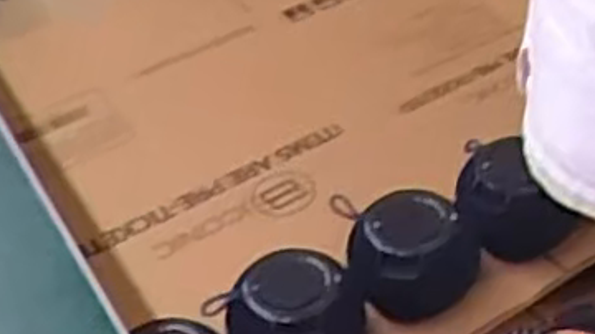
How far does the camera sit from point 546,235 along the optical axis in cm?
111.8

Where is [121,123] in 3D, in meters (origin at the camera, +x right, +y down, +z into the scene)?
(-0.239, -0.060, 1.468)

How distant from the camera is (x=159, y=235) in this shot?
125.9 centimetres

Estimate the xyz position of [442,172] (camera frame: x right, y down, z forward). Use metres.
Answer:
(0.194, 0.008, 1.414)

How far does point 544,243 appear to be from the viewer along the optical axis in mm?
1123

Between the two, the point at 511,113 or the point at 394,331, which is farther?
the point at 511,113

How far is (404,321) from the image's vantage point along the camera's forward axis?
3.679 ft

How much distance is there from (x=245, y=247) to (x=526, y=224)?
34.1cm

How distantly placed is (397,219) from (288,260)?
4.64 inches

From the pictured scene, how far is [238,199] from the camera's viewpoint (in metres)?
1.308

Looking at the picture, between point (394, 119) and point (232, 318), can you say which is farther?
point (394, 119)

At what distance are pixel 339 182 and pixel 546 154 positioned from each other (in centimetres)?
67.3

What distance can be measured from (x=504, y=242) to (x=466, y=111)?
317mm

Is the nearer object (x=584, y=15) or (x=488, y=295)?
(x=584, y=15)

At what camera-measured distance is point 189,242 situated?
4.134 feet

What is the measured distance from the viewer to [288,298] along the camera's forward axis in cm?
103.1

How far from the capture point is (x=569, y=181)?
0.686m

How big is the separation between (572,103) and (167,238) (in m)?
0.691

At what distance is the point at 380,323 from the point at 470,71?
48.0cm

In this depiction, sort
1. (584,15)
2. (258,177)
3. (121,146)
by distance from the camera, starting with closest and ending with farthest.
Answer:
(584,15) < (258,177) < (121,146)

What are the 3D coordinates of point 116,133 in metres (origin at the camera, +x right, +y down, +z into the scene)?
(-0.245, -0.047, 1.465)

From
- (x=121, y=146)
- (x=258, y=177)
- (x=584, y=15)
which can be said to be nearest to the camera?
(x=584, y=15)

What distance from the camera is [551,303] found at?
45.07 inches
